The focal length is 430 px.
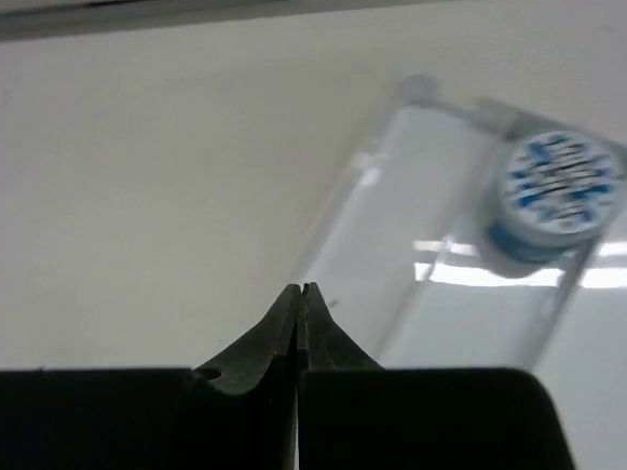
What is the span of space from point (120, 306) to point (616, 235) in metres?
0.37

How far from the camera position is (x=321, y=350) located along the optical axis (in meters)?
0.09

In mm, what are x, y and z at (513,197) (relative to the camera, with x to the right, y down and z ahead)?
(106, -20, 223)

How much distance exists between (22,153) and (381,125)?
0.35 meters

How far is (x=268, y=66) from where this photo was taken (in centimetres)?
37.4

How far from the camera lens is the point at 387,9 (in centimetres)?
35.9

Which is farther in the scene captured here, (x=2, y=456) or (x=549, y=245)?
(x=549, y=245)

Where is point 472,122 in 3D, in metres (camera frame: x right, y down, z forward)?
(0.116, -0.082, 0.309)

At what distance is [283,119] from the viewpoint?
357 mm

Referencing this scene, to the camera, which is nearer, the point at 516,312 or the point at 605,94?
the point at 516,312

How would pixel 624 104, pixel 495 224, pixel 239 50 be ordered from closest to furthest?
pixel 495 224 → pixel 624 104 → pixel 239 50

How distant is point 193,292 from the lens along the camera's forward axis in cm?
33.7

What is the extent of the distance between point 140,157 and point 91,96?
9.7 centimetres

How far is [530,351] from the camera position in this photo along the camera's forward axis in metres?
0.27

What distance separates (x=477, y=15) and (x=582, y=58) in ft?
0.28

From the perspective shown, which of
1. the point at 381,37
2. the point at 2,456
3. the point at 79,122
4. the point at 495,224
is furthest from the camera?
the point at 79,122

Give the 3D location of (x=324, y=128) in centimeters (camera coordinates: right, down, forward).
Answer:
(0.9, -8.6, 34.5)

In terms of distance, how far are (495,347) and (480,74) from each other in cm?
20.2

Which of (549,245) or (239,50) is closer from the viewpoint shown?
(549,245)

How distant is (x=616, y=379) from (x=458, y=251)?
0.391ft

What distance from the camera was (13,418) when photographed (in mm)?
32

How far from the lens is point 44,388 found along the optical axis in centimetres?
3.3

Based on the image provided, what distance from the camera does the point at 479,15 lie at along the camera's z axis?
1.107 ft
